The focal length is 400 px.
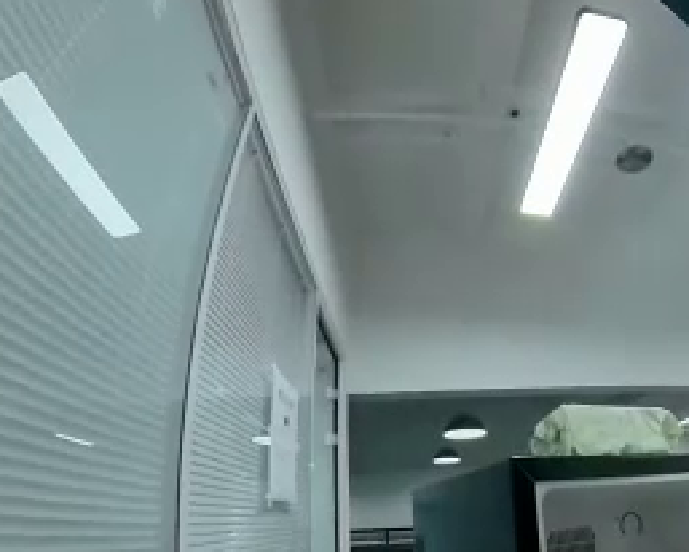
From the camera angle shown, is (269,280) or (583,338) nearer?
(269,280)

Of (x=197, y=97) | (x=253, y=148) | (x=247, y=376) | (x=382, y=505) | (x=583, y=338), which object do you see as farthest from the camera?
(x=382, y=505)

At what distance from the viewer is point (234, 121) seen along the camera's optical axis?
1.323 m

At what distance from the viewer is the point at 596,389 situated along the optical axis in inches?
110.33

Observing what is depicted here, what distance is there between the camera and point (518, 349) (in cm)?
303.9

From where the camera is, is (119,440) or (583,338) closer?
(119,440)

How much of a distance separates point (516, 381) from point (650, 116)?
2.250m

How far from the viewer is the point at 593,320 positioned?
3080mm

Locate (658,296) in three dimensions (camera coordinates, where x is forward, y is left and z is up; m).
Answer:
(3.126, -2.855, 0.000)

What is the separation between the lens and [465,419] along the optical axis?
3.731 meters

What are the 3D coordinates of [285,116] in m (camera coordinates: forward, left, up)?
(1.828, 0.259, 0.679)

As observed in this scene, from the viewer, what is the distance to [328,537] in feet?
7.390

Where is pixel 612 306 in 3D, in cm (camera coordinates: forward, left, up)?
(312.7, -232.8, -14.4)

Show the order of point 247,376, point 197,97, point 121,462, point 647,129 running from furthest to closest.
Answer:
1. point 647,129
2. point 247,376
3. point 197,97
4. point 121,462

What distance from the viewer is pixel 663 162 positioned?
2.680 meters

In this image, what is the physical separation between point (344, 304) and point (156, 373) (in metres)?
2.424

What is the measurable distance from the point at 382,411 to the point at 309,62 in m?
3.018

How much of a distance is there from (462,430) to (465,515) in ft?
12.210

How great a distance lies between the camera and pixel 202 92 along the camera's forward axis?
43.45 inches

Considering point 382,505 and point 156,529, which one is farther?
point 382,505

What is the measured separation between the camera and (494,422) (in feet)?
11.971

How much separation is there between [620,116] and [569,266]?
1.401 metres

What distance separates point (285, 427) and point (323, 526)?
1080mm
